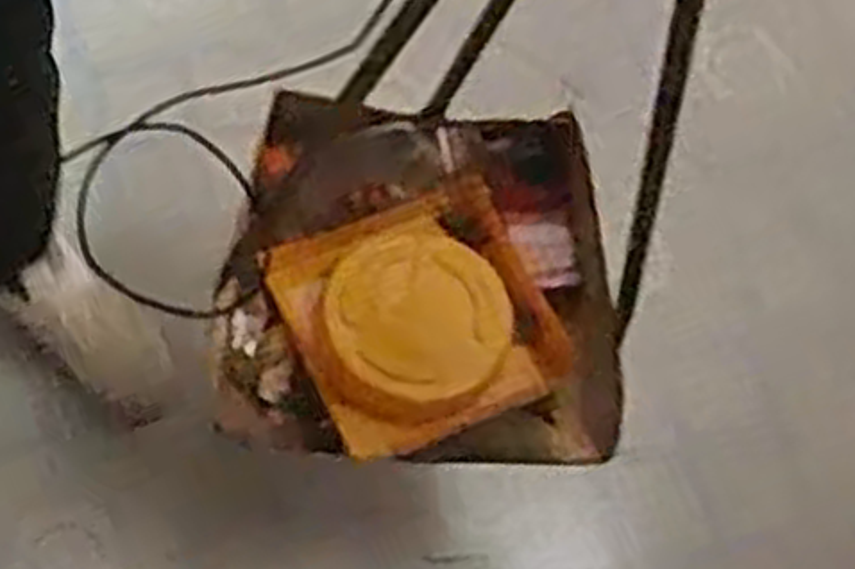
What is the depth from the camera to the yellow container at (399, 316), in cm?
109.2
